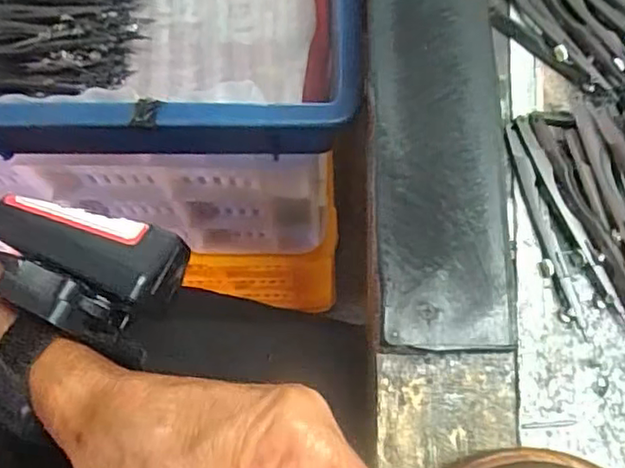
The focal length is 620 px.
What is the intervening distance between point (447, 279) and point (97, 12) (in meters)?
0.293

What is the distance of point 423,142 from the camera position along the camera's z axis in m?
0.289

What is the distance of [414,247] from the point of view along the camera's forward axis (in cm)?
27.5

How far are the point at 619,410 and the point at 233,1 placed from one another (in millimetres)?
369

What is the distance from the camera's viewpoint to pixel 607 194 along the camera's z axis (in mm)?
278

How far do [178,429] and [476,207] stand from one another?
16.3cm

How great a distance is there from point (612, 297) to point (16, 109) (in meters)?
0.327

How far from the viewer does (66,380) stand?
20.5cm

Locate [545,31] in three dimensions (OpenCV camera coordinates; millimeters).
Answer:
(120, -104, 315)

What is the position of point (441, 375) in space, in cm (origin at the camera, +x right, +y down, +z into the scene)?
(5.6, 6.1, 26.7)

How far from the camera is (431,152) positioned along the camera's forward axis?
288mm

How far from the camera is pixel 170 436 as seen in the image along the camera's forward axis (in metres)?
0.189

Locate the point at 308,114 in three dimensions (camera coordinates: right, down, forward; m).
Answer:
(-0.002, -0.068, 0.349)

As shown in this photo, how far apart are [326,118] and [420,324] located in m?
0.140

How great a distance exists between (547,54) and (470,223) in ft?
0.345

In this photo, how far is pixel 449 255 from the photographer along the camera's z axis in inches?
10.73

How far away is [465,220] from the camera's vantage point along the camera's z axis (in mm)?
277

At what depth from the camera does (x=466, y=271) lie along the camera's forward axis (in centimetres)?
27.1
